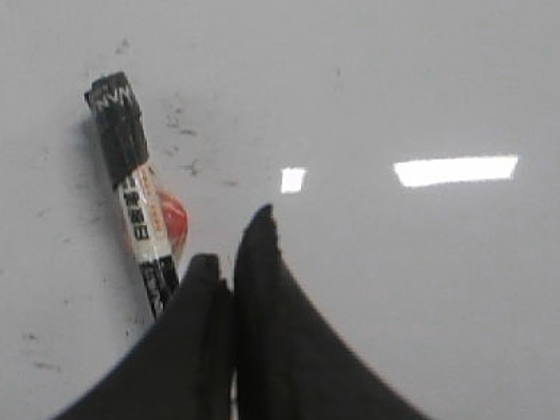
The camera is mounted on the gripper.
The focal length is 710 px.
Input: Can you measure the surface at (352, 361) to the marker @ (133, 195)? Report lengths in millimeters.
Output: About 221 mm, straight-line.
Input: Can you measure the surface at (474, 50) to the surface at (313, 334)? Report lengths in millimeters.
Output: About 276 mm, straight-line.
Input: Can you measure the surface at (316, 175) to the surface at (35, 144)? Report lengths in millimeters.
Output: About 131 mm, straight-line.
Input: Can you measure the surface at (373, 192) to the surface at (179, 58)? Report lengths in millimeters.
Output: About 110 mm, straight-line.
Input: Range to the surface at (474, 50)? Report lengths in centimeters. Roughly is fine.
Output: I'd estimate 34 cm.
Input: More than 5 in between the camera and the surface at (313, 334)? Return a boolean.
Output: false
